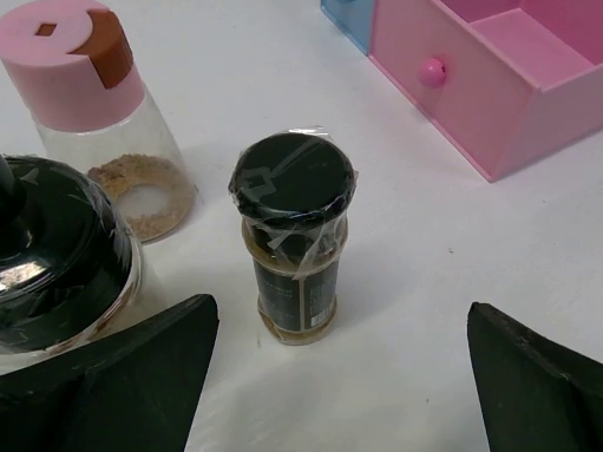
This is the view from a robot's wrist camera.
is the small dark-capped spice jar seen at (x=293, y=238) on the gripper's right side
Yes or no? No.
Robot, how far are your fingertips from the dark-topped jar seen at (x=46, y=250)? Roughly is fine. 9 cm.
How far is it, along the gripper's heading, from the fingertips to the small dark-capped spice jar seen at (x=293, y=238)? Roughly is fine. 2 cm.
